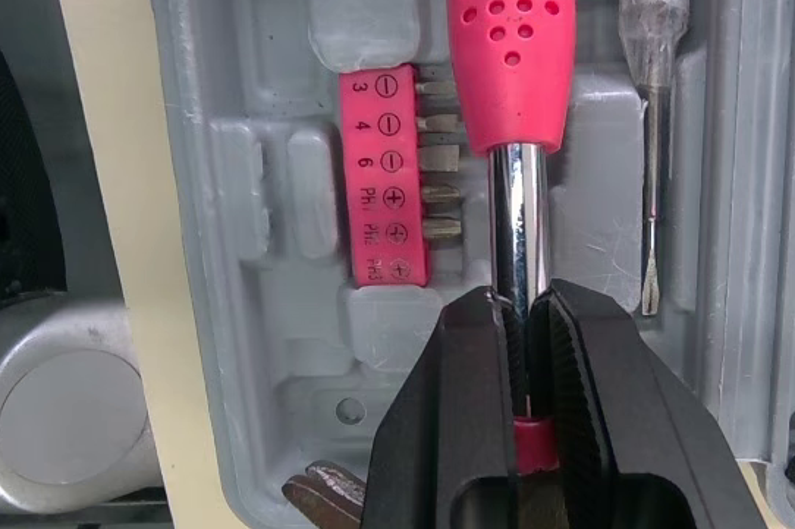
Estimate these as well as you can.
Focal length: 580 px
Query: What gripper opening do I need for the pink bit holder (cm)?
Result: 1.7cm
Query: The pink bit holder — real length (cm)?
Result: 4.7cm
